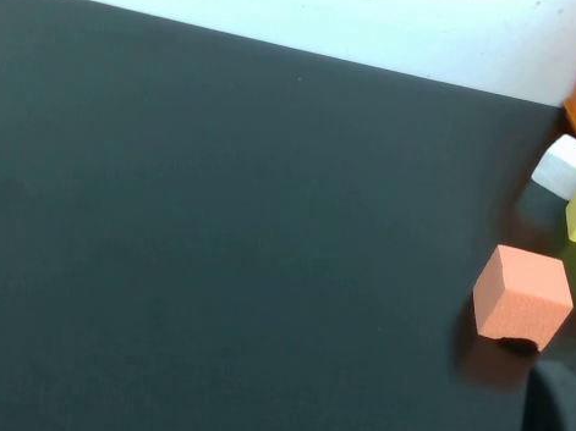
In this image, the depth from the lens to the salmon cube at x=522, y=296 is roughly 37.4 cm.
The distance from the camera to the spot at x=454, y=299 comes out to 41.1 cm.
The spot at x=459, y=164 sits 52.3 cm from the camera.
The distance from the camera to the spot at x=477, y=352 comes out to 38.5 cm.
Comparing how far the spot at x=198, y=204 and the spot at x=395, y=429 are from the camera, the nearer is the spot at x=395, y=429.
